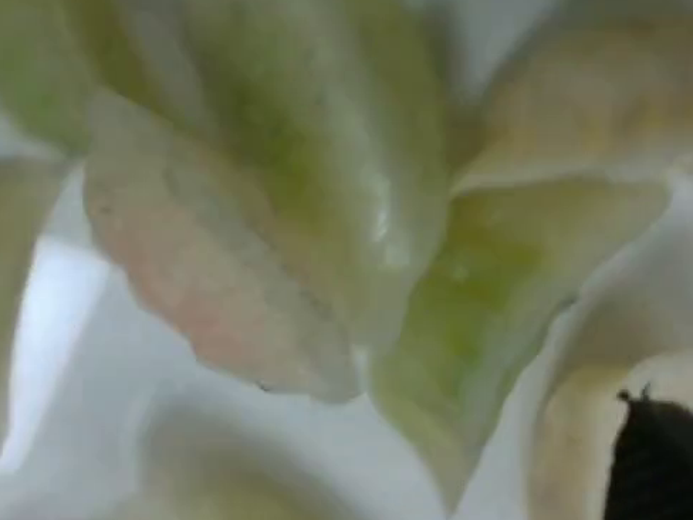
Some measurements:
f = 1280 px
Please tell me the depth of the spot at column 558, row 486 as seen from the camera.
=> Approximately 0.201 m.
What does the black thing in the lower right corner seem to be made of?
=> It seems to be made of rubber or plastic.
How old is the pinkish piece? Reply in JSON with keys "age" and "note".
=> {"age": null, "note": "Can't tell its age from the photo"}
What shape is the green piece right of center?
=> Leaf-like, tapering to a point
Which is more close to camera, the spot at column 206, row 378 or the spot at column 306, row 121?
=> The spot at column 306, row 121, by the look of it.
